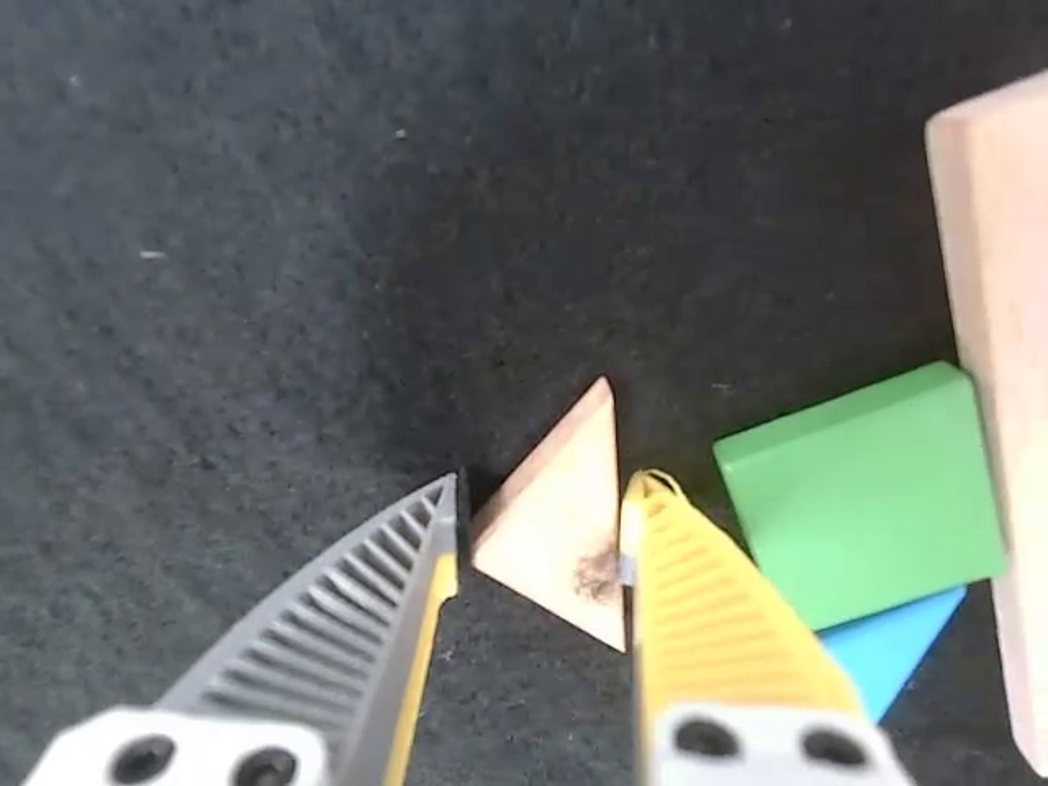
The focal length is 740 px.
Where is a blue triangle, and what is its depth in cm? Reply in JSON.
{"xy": [893, 645], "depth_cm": 11.7}
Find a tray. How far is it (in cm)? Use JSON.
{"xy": [999, 329], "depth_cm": 9.8}
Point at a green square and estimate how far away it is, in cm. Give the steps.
Location: (862, 501)
Edges: (750, 546), (987, 460)
Apparent size = √((987 − 750)² + (546 − 460)²) = 252 px
Physical size ≈ 3.4 cm
Depth = focal length × physical size / apparent size = 740 × 3.4 / 252 = 10.0 cm
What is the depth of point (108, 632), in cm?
12.5
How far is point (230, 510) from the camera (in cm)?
11.4
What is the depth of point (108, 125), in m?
0.092
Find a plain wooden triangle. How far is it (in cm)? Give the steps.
Location: (559, 533)
Edges: (474, 521), (618, 513)
Apparent size = √((618 − 474)² + (521 − 513)²) = 144 px
Physical size ≈ 2.2 cm
Depth = focal length × physical size / apparent size = 740 × 2.2 / 144 = 11.3 cm
